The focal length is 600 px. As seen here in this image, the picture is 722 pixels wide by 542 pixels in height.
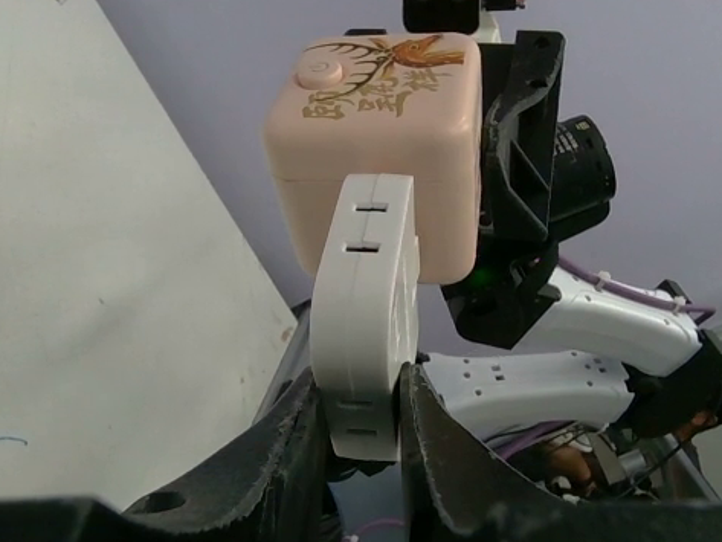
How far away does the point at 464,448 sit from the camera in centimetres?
9.1

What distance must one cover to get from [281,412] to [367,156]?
0.07 m

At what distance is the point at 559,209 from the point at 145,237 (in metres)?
0.35

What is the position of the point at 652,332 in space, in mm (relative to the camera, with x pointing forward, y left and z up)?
(462, -235, -49)

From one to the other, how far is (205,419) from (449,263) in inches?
13.98

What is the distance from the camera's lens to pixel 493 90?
10.68 inches

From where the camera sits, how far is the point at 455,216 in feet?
0.53

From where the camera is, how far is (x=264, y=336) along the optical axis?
2.126ft

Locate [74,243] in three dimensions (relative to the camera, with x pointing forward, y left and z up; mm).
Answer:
(433, 203, 19)

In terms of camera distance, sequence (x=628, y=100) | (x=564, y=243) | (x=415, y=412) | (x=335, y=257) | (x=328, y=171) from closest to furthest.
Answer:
(x=415, y=412) → (x=335, y=257) → (x=328, y=171) → (x=628, y=100) → (x=564, y=243)

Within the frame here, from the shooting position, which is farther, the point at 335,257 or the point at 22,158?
the point at 22,158

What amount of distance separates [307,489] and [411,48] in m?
0.13

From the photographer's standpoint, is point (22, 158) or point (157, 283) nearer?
point (22, 158)

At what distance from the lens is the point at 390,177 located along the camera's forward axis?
0.491 feet

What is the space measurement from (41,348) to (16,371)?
26mm

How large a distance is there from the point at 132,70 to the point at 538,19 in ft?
1.49

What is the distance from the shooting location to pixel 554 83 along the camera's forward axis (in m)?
0.26

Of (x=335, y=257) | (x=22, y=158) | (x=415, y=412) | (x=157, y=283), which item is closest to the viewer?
(x=415, y=412)

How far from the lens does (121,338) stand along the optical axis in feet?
1.41

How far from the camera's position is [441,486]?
0.250 ft

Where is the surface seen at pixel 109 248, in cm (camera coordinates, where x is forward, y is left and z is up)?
(46.9, 19.3, 1.7)

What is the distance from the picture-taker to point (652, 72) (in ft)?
2.20
